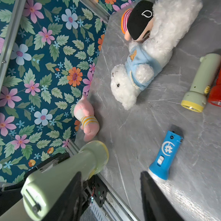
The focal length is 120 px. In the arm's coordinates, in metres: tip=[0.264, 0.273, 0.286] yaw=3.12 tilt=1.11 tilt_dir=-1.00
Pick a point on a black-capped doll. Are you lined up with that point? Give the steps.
Black-capped doll: pixel (138, 20)
Going straight down, the gripper lands at: (206, 167)
Gap right in the image: about -0.061 m
Gap up in the image: about 0.391 m
Image right, in the arm's axes = (cos(yaw), sin(yaw)) = (cos(3.12), sin(3.12)) = (-1.000, 0.022)
Image up, in the arm's axes = (-sin(yaw), cos(yaw)) = (-0.022, -1.000)
Move = gap right * image right + gap up * image up = -0.061 * (-1.000, 0.022) + 0.391 * (-0.022, -1.000) = (0.052, -0.392) m
Target = tip + move = (0.264, 0.273) + (0.052, -0.392) = (0.316, -0.119) m
Distance to move = sqrt(0.052^2 + (-0.392)^2) = 0.395 m
Lined up (within 0.02 m)? 0.395 >= 0.02, so no
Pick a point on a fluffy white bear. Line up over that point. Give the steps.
Fluffy white bear: pixel (123, 91)
Going straight down, the gripper lands at: (206, 167)
Gap right in the image: about -0.144 m
Gap up in the image: about 0.196 m
Image right, in the arm's axes = (cos(yaw), sin(yaw)) = (cos(3.12), sin(3.12)) = (-1.000, 0.022)
Image up, in the arm's axes = (-sin(yaw), cos(yaw)) = (-0.022, -1.000)
Move = gap right * image right + gap up * image up = -0.144 * (-1.000, 0.022) + 0.196 * (-0.022, -1.000) = (0.140, -0.199) m
Target = tip + move = (0.264, 0.273) + (0.140, -0.199) = (0.404, 0.074) m
Distance to move = sqrt(0.140^2 + (-0.199)^2) = 0.243 m
Lined up to begin with (within 0.02 m)? 0.243 >= 0.02, so no
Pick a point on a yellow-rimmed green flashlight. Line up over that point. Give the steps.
Yellow-rimmed green flashlight: pixel (203, 78)
Going straight down, the gripper lands at: (206, 167)
Gap right in the image: about 0.042 m, ignoring height (the point only appears left of the landing spot because of the viewpoint)
Gap up in the image: about 0.168 m
Image right, in the arm's axes = (cos(yaw), sin(yaw)) = (cos(3.12), sin(3.12)) = (-1.000, 0.022)
Image up, in the arm's axes = (-sin(yaw), cos(yaw)) = (-0.022, -1.000)
Move = gap right * image right + gap up * image up = 0.042 * (-1.000, 0.022) + 0.168 * (-0.022, -1.000) = (-0.046, -0.167) m
Target = tip + move = (0.264, 0.273) + (-0.046, -0.167) = (0.218, 0.106) m
Distance to move = sqrt((-0.046)^2 + (-0.167)^2) = 0.173 m
Lined up to begin with (within 0.02 m)? 0.173 >= 0.02, so no
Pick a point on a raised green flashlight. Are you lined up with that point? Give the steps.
Raised green flashlight: pixel (50, 181)
Going straight down, the gripper lands at: (206, 167)
Gap right in the image: about -0.060 m
Gap up in the image: about -0.007 m
Image right, in the arm's axes = (cos(yaw), sin(yaw)) = (cos(3.12), sin(3.12)) = (-1.000, 0.022)
Image up, in the arm's axes = (-sin(yaw), cos(yaw)) = (-0.022, -1.000)
Move = gap right * image right + gap up * image up = -0.060 * (-1.000, 0.022) + (-0.007) * (-0.022, -1.000) = (0.060, 0.006) m
Target = tip + move = (0.264, 0.273) + (0.060, 0.006) = (0.324, 0.279) m
Distance to move = sqrt(0.060^2 + 0.006^2) = 0.060 m
Lined up (within 0.02 m)? 0.060 >= 0.02, so no
